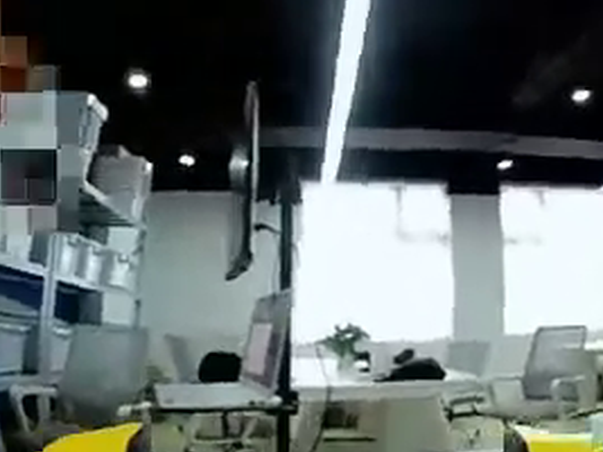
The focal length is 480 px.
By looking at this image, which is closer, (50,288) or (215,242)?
(50,288)

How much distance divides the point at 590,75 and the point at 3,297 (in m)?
4.211

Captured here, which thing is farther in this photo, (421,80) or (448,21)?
(421,80)

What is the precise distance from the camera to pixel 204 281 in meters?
4.614

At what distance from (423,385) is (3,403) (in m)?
1.903

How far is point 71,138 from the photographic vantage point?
7.784ft

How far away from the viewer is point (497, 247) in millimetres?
4765

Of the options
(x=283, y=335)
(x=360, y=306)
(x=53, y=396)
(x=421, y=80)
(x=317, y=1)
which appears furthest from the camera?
(x=360, y=306)

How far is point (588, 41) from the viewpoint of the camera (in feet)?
9.074

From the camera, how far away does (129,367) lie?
1.955 meters

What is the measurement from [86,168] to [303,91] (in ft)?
6.003

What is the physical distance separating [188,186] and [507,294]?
354.1 centimetres

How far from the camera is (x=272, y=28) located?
295.8 cm

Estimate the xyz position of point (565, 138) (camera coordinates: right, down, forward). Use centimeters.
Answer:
(255.5, -84.7, 406.7)

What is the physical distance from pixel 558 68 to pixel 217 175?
134.28 inches

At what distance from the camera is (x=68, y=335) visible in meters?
2.207

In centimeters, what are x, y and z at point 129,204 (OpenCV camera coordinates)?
(-121.1, -15.1, 321.3)

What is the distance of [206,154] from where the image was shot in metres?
4.594

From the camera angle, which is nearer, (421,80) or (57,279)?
(57,279)

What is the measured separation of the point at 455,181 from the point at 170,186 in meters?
3.069

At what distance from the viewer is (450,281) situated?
4672 mm

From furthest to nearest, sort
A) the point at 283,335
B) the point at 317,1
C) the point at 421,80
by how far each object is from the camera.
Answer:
the point at 421,80 > the point at 317,1 > the point at 283,335

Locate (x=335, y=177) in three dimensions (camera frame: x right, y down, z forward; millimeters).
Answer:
(356, -511, 4989)
